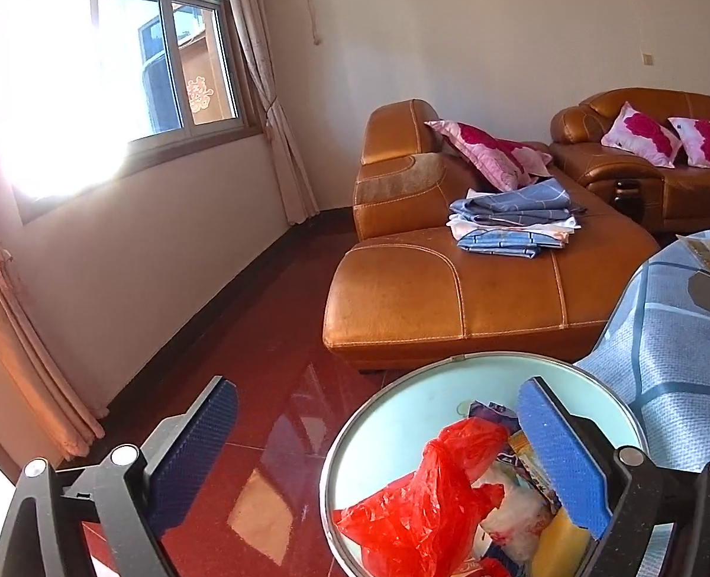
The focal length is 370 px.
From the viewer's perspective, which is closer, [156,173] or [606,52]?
[156,173]

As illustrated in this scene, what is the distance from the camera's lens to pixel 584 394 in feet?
0.770

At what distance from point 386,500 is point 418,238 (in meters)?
0.987

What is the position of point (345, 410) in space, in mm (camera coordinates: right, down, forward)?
(-34, 387, 1120)

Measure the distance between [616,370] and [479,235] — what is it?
0.737m

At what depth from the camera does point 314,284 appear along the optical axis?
2008 mm

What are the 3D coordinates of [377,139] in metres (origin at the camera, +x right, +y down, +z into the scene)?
(0.091, -0.625, 1.452)

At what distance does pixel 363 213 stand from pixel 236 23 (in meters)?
1.879

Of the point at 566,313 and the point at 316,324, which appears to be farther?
the point at 316,324

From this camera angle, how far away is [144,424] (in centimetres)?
116.9

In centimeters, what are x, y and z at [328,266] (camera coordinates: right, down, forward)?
(-16.3, -13.2, 220.3)

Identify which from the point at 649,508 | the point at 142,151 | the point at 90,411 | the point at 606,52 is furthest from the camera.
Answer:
the point at 606,52

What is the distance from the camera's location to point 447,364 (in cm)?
29.4

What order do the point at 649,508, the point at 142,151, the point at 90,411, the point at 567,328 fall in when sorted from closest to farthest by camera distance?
the point at 649,508
the point at 567,328
the point at 90,411
the point at 142,151

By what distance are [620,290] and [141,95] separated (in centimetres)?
214.9

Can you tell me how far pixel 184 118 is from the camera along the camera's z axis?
5.608 feet

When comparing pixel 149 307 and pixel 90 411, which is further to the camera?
pixel 149 307

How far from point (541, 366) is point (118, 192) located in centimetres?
157.5

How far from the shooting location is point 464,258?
3.098 ft

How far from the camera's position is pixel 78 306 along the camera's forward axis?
1.050 m

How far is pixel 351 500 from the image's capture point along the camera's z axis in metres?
0.218

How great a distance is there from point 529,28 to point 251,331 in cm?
266.1

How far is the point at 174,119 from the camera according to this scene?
167.9 cm
